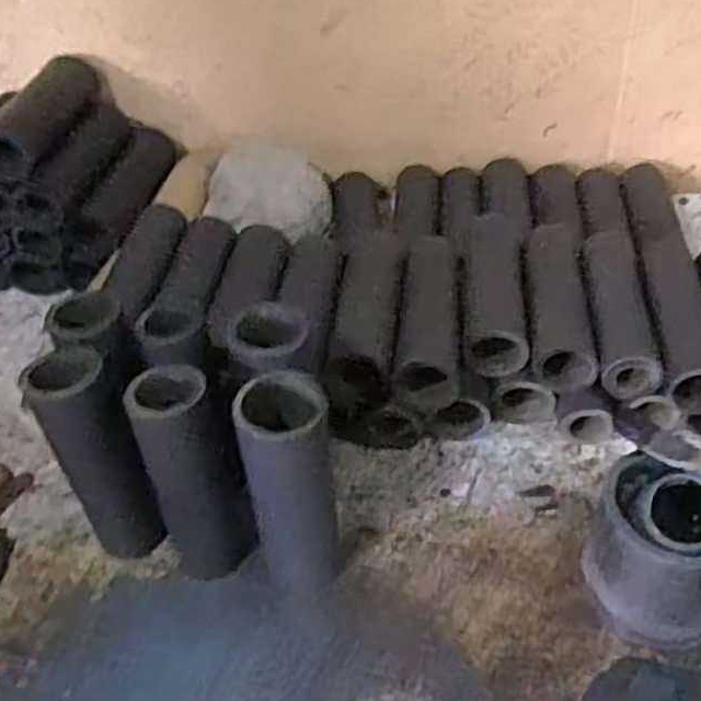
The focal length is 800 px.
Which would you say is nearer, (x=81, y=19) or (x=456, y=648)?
(x=456, y=648)

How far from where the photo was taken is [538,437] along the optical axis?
70.5 cm

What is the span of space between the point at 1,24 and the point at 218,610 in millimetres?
676

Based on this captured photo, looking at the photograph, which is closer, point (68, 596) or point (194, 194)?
point (68, 596)

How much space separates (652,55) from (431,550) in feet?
1.93

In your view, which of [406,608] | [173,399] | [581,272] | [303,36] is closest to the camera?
[173,399]

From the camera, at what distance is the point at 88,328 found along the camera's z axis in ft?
1.87

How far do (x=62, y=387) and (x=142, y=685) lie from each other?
0.696 ft

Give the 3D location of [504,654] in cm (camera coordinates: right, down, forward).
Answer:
(10.8, 21.3, 55.9)

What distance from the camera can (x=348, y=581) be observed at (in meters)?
0.61

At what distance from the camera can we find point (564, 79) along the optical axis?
34.44 inches

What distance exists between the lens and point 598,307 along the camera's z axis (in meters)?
0.70

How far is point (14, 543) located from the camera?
65.8 centimetres

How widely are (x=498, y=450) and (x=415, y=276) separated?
0.18 m

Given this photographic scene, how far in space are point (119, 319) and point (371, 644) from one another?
289 millimetres

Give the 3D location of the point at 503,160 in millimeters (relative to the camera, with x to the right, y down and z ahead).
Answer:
(184, -229, 951)

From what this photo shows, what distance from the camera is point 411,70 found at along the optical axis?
89.0cm

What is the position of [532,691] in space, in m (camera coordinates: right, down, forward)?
(0.123, 0.230, 0.537)

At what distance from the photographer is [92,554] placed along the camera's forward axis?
0.65m

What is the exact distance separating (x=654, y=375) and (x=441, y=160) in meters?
0.42

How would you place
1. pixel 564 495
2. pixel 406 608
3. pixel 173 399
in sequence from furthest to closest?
pixel 564 495 → pixel 406 608 → pixel 173 399

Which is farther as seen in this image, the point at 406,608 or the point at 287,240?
the point at 287,240

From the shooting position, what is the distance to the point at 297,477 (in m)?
0.55
